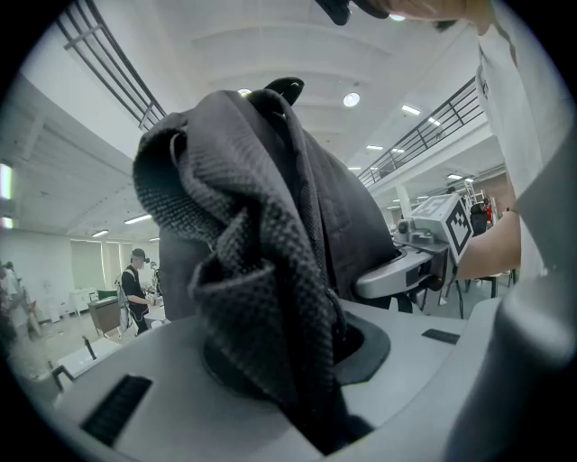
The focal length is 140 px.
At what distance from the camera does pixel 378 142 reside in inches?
192.30

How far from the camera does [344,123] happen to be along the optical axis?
4.628m

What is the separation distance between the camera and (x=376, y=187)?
4468 mm

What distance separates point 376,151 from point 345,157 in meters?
1.549

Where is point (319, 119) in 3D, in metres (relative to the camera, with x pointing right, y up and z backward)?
(1.283, 4.575, -4.644)

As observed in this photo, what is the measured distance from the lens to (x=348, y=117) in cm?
436.7

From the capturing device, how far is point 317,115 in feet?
14.771

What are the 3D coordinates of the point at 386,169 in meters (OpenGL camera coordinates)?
(3.675, 2.295, -4.223)

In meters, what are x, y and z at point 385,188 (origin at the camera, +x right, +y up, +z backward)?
(3.415, 1.483, -4.099)

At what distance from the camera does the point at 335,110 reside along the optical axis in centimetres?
416.5

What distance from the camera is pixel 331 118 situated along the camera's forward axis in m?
4.542

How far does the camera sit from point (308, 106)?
414.9 cm

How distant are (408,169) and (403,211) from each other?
1.306 m

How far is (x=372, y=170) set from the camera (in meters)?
4.937
